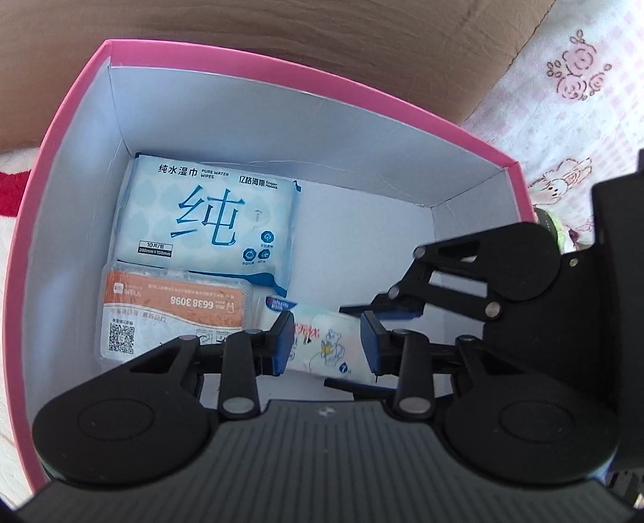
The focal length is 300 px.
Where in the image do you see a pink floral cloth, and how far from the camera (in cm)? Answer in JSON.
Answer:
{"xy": [563, 101], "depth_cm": 20.7}

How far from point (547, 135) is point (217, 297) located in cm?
35.8

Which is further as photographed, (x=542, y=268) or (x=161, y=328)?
(x=161, y=328)

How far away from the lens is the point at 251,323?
0.171m

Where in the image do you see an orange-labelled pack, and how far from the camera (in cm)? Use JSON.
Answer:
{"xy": [170, 309], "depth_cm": 14.3}

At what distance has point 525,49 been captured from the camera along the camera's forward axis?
192 mm

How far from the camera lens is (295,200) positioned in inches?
8.41

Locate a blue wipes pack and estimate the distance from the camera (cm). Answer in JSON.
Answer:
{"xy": [209, 221], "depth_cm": 17.6}

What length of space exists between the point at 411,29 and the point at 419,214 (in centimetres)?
17.4

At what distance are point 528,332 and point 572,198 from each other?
16.27 inches

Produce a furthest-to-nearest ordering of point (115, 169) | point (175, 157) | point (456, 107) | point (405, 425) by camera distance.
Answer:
point (456, 107) → point (175, 157) → point (115, 169) → point (405, 425)

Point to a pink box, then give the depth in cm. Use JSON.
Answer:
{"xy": [282, 68], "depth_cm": 12.5}

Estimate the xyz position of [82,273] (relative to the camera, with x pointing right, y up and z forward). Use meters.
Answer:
(-0.125, -0.013, 0.117)

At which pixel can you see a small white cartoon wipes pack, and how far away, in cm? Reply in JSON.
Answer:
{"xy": [326, 346], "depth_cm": 17.2}

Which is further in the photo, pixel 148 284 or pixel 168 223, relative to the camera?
pixel 168 223

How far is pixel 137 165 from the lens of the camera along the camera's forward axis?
16.8 centimetres

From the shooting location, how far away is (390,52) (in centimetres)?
15.1

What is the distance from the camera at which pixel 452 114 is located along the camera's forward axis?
21.6 centimetres

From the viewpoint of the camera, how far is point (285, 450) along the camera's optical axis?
4.7 cm

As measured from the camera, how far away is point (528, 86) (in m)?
0.215

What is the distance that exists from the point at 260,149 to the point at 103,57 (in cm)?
11.9

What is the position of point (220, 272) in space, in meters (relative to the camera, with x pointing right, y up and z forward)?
(-0.061, -0.014, 0.170)
